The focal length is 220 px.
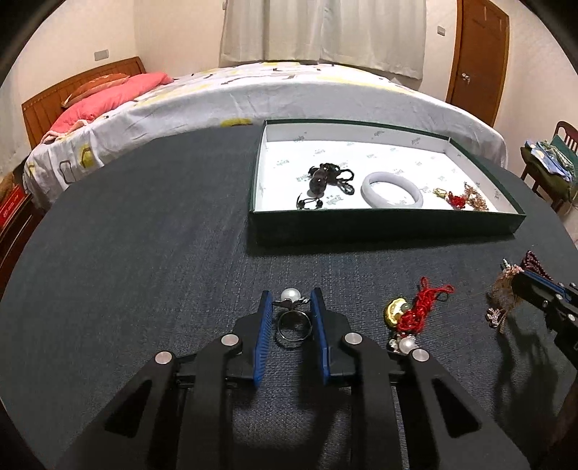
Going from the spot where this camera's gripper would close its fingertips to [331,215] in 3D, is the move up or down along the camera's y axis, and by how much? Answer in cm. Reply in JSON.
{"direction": "up", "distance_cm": 5.3}

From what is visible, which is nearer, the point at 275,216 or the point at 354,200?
the point at 275,216

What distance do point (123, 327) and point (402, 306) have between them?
19.9cm

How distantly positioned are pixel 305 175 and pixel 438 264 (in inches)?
6.47

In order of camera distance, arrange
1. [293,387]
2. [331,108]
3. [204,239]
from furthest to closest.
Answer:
[331,108] → [204,239] → [293,387]

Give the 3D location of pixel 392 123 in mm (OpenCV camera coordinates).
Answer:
(239, -282, 433)

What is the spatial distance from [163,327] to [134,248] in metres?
0.09

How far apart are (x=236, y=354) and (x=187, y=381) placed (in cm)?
2.2

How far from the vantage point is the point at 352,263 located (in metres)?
0.16

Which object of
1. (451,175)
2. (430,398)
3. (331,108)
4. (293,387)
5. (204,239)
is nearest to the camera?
(430,398)

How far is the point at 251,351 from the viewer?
0.07 meters

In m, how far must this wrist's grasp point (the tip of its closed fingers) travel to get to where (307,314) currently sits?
0.01

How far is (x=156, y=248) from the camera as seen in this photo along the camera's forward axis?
17.1 cm

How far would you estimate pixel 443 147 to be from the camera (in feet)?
1.01

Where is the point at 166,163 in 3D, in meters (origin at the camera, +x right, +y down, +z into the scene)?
(-0.199, -0.124, 0.295)

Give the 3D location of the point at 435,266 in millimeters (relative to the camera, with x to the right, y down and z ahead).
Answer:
(120, 21, 156)

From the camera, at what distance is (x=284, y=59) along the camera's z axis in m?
1.28

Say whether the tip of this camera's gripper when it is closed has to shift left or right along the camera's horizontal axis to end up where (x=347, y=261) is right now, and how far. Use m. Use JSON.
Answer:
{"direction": "right", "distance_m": 0.042}

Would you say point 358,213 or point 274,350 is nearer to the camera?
point 274,350

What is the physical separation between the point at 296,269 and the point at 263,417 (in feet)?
0.33

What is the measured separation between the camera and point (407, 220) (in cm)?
15.5

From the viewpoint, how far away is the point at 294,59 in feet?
4.20

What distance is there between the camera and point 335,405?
0.313 ft

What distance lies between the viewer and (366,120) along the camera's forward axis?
1.431 feet

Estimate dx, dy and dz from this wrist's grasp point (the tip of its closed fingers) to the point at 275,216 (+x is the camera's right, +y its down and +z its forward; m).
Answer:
(-0.011, -0.052, 0.018)

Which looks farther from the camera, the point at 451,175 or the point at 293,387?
the point at 451,175

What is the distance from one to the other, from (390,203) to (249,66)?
4.776ft
